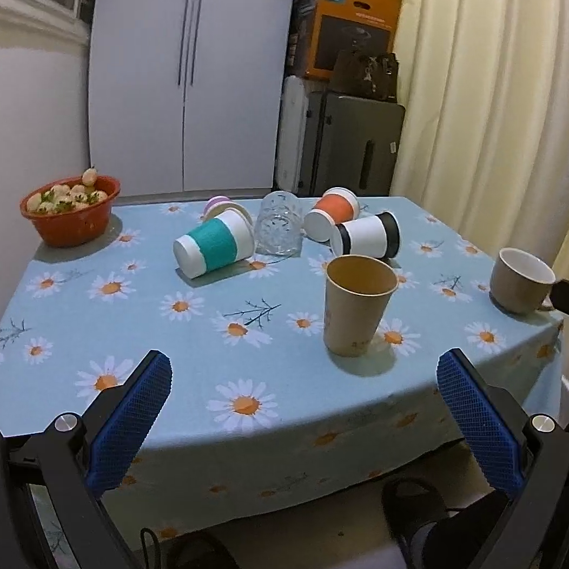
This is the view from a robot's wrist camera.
[request] Which is it in the photo: is the suitcase @ 349,142 up or down from the beige mug @ 518,280?
1: up
2: down
[reply] 1
[request] With respect to the pink cup @ 218,204, does the white cabinet @ 192,50 appear down or up in the frame?
1: down
2: up
[reply] 2
[request] For the orange-banded cup @ 332,214 to reach the white cabinet @ 192,50, which vertical direction in the image does it need to move?
1: up
2: down
[reply] 1
